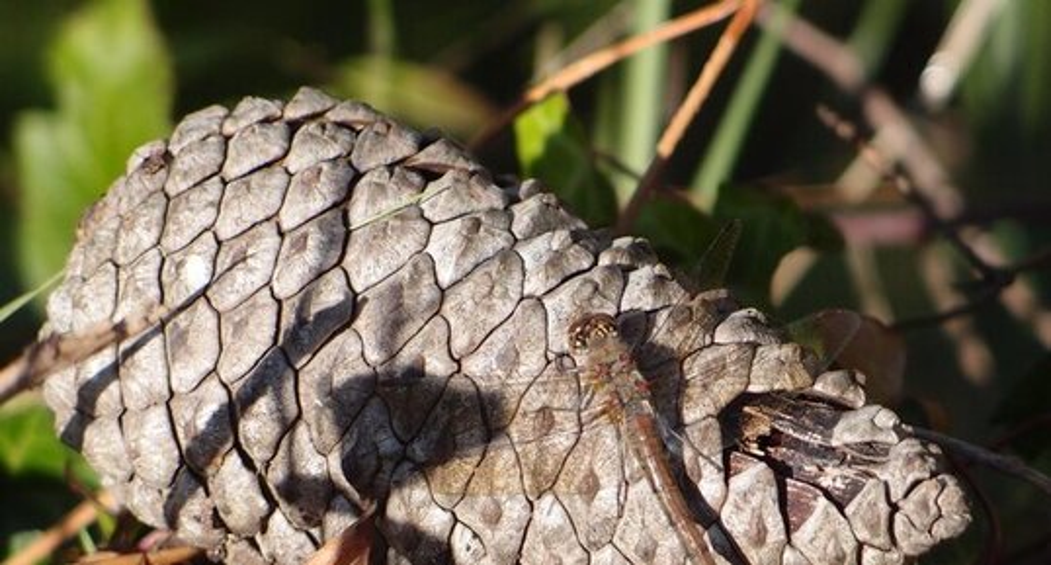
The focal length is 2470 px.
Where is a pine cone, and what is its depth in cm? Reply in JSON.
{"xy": [444, 370], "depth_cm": 25.3}
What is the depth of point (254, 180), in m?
0.27
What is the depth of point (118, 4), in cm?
37.3
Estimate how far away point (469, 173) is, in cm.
26.7
